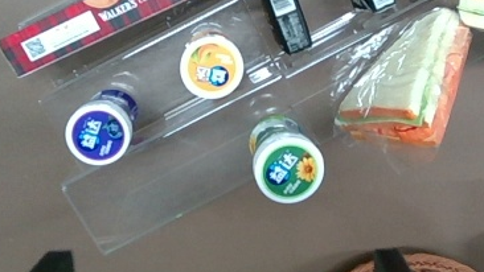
### Find the true width of the sandwich at (401, 102).
1: 3.7 centimetres 2: 7.2 centimetres 3: 13.8 centimetres 4: 26.6 centimetres
2: 7.2 centimetres

### Distance of the sandwich at (401, 102) from the lens?
1: 38.4 centimetres 2: 27.2 centimetres
1: 38.4 centimetres

